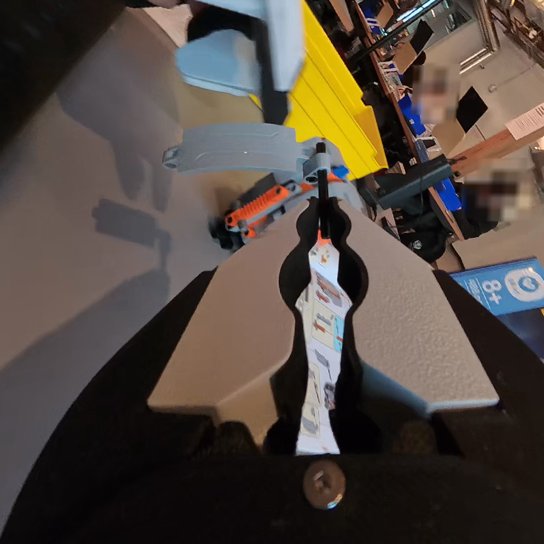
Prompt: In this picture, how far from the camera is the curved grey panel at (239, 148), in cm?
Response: Approximately 15.7 centimeters.

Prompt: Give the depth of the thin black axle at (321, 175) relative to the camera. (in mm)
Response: The thin black axle at (321, 175) sits about 149 millimeters away.

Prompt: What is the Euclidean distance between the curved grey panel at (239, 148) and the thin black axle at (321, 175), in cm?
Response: Straight line: 3.8 centimeters.

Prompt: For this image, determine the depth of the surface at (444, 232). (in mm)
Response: Somewhere near 2637 millimeters.

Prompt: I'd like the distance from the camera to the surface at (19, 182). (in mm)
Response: The surface at (19, 182) sits about 205 millimeters away.

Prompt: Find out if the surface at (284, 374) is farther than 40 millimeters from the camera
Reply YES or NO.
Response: YES

